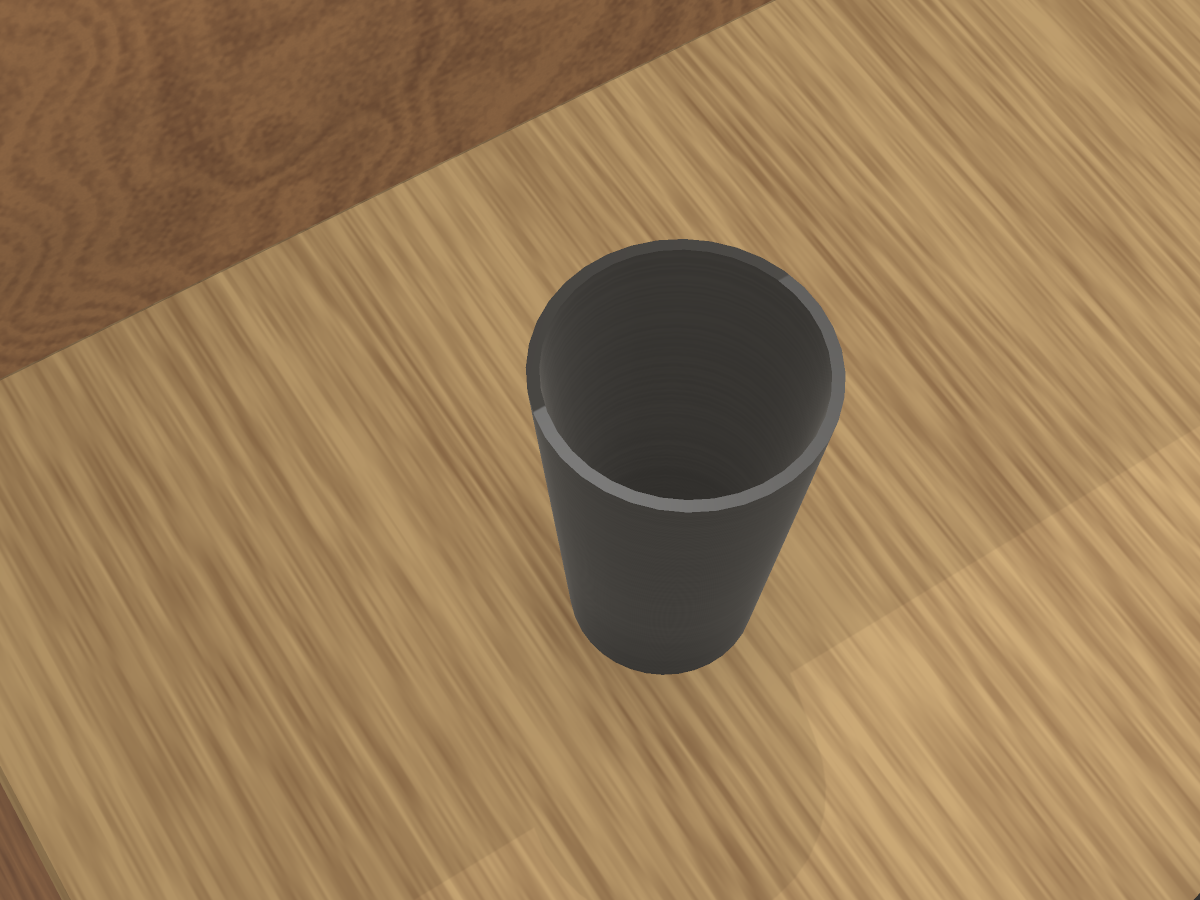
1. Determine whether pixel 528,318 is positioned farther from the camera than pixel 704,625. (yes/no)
Yes
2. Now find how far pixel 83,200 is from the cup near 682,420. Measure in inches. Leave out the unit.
7.9
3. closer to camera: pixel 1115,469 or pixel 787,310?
pixel 787,310
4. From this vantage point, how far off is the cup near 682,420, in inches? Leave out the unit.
20.8
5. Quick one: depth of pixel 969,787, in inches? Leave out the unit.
20.9
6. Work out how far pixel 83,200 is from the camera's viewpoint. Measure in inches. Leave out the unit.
23.9
